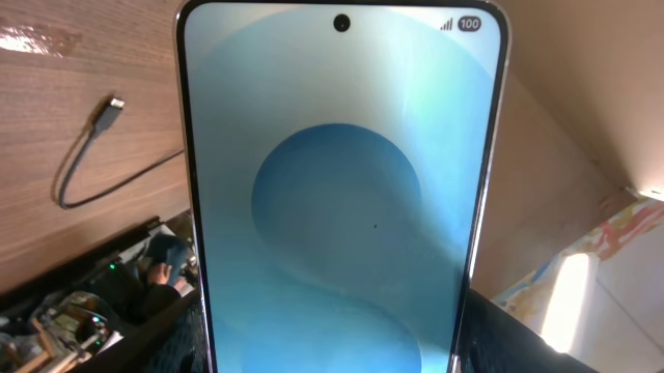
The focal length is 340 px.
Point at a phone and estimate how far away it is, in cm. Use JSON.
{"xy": [339, 91], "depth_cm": 7.4}
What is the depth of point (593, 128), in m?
0.737
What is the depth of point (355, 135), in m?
0.077
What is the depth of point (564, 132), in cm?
83.2
